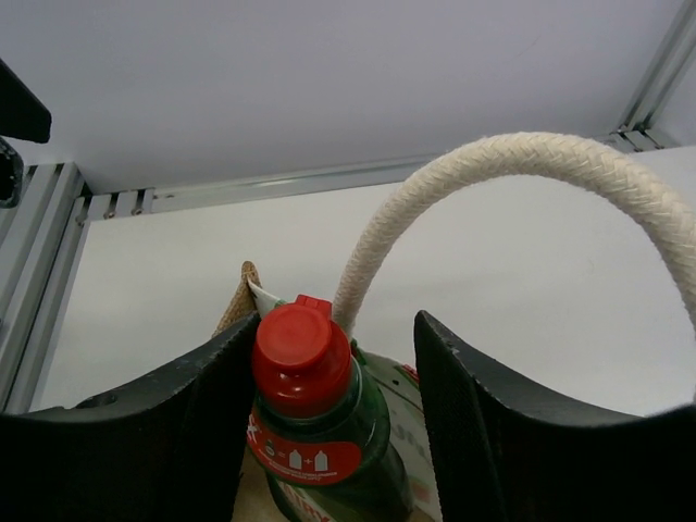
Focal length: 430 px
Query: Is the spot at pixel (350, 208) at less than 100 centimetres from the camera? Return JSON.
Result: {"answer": true}
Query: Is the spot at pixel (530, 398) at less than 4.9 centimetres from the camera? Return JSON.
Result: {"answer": false}
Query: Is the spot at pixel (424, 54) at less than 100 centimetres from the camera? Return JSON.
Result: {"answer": true}
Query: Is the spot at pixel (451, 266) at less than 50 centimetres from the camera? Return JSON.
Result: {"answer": true}
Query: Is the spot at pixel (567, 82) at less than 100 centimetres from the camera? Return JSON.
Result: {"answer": true}
